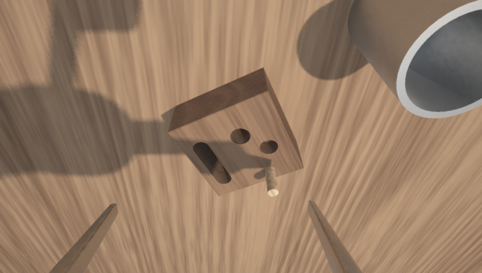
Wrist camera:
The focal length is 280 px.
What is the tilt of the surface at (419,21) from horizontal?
88 degrees
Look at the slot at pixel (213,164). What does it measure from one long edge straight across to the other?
1.1 centimeters
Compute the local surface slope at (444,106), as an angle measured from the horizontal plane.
89 degrees
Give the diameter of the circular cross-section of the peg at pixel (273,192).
0.7 centimeters
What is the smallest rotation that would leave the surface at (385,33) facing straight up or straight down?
88 degrees
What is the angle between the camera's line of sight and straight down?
38 degrees
